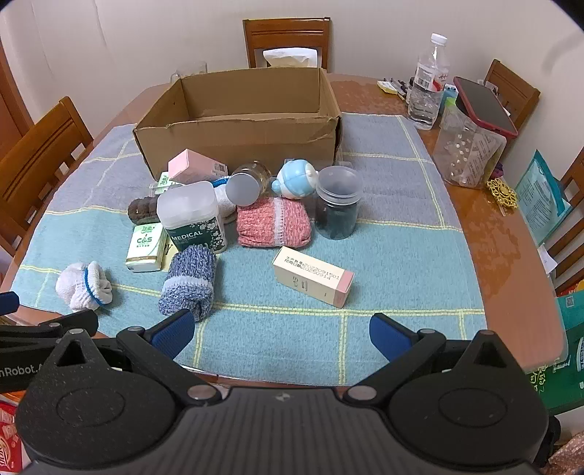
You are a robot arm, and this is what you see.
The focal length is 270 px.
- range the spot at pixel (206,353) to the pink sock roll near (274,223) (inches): 6.2
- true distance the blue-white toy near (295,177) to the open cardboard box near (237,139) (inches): 4.2
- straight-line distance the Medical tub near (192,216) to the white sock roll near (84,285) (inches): 6.1
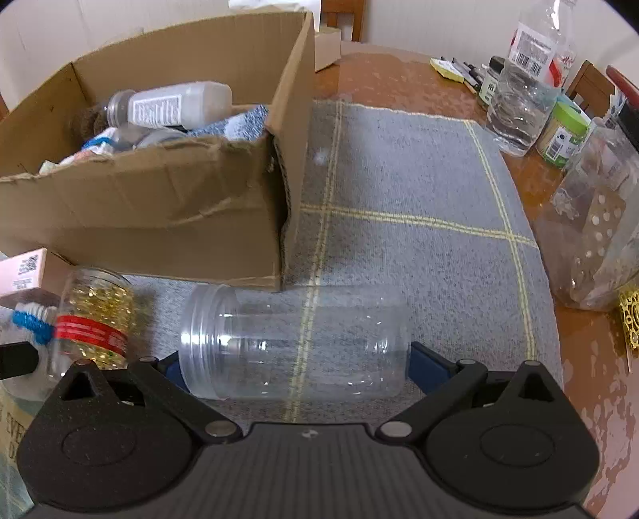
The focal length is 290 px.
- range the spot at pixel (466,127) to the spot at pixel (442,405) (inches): 11.7
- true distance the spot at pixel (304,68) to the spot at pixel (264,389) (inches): 6.1
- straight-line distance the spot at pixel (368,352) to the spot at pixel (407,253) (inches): 3.2
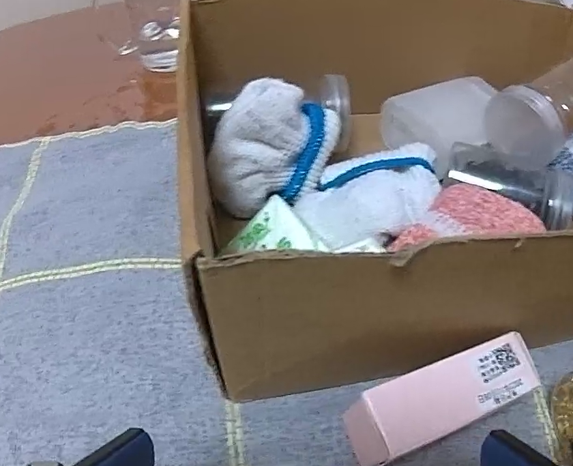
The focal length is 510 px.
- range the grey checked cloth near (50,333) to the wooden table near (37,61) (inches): 13.9
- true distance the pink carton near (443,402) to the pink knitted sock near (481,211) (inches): 3.6
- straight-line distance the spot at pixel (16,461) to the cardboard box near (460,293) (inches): 8.2
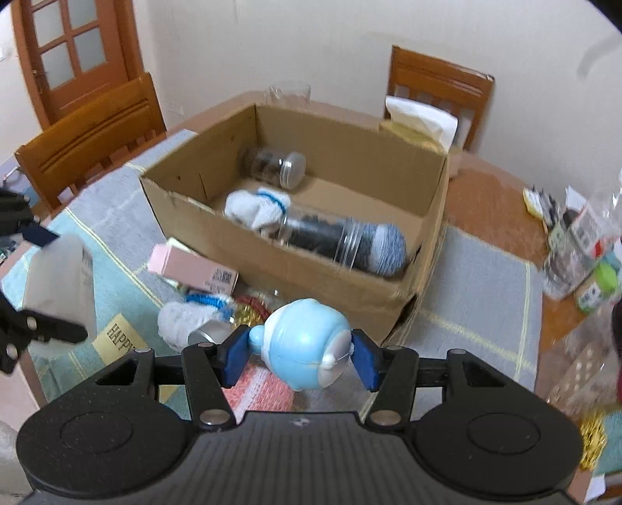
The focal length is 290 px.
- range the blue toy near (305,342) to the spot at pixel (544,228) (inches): 20.4
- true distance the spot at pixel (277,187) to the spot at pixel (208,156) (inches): 4.3
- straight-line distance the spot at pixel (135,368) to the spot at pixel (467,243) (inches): 15.5
